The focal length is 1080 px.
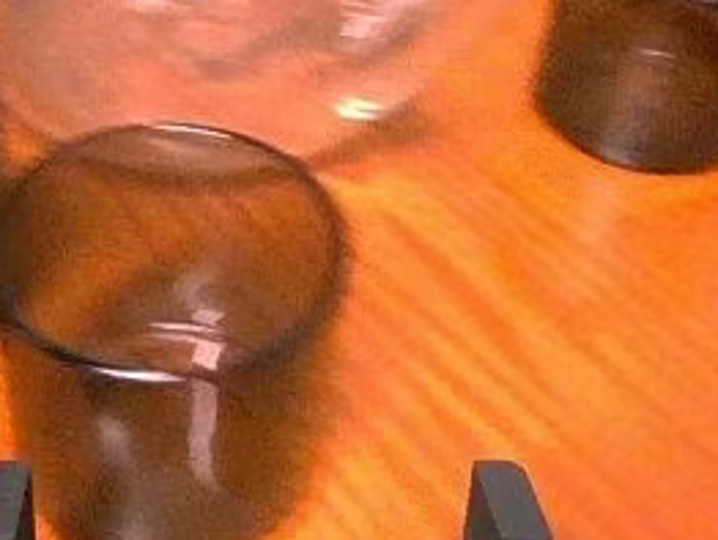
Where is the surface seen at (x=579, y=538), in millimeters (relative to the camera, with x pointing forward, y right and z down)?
(227, 43, 53)

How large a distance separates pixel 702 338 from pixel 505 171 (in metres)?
0.071

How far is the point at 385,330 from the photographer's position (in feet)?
0.859

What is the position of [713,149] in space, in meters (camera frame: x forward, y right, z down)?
(0.313, 0.098, -0.034)

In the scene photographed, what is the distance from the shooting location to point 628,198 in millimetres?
306

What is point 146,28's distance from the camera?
259mm

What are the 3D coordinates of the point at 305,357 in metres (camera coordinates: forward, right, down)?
(0.182, -0.009, 0.014)

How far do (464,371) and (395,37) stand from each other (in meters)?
0.083

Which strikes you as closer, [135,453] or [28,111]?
[135,453]

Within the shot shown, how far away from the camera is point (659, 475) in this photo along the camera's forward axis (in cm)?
24.0

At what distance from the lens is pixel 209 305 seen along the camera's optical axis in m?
0.246

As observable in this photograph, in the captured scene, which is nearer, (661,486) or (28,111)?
(661,486)

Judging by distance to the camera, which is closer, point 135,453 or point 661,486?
point 135,453

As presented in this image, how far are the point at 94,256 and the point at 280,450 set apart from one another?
6.7 cm

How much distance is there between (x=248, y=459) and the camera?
0.634 feet

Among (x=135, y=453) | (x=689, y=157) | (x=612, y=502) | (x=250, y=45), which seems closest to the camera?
(x=135, y=453)

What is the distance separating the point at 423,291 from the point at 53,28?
0.114 metres

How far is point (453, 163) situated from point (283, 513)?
5.01 inches

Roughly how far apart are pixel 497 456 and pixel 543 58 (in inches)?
5.33

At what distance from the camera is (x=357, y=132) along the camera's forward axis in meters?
0.314

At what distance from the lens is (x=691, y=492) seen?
0.238 metres

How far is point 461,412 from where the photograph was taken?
24.7cm

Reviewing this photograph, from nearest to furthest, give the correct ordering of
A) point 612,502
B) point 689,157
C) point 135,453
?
1. point 135,453
2. point 612,502
3. point 689,157
